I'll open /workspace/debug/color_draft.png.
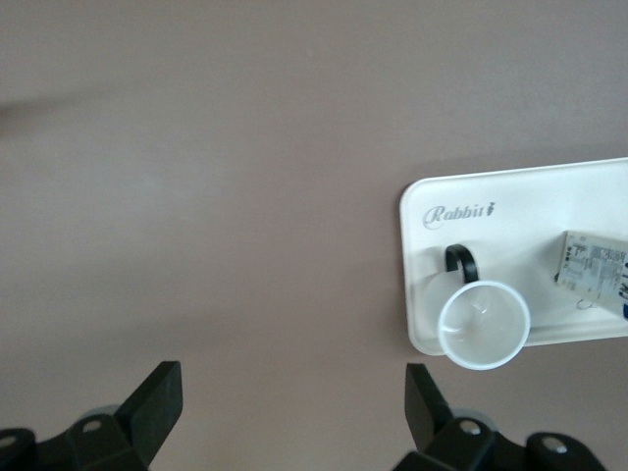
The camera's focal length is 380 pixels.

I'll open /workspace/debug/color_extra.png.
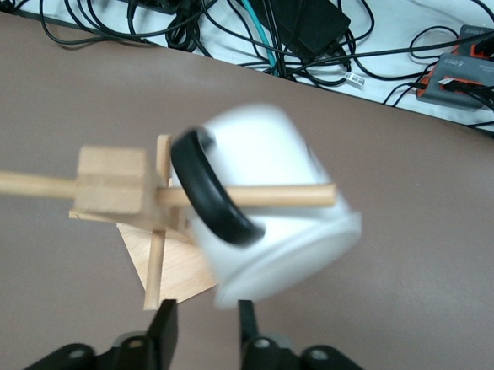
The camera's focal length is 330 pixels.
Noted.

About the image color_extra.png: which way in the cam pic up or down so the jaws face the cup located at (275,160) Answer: Up.
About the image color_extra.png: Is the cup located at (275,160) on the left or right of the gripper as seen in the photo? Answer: Right.
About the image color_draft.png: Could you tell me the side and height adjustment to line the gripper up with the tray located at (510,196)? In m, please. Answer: Right by 0.25 m, then up by 0.09 m.
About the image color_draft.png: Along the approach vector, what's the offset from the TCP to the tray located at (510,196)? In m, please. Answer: About 0.31 m.
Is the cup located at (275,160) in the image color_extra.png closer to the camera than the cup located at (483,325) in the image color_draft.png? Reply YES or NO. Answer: YES.
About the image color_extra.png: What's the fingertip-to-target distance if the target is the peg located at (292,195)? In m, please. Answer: About 0.08 m.
